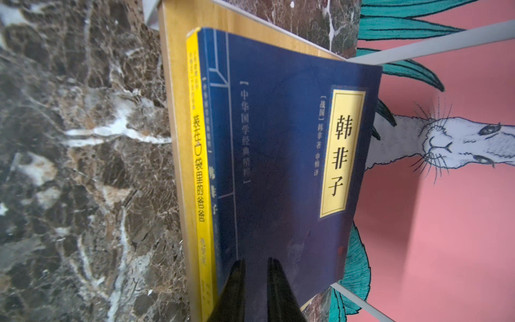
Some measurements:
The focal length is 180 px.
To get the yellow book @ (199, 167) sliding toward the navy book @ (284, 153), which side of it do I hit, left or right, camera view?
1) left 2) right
1)
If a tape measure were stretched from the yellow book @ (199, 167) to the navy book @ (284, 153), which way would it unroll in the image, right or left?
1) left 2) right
2)
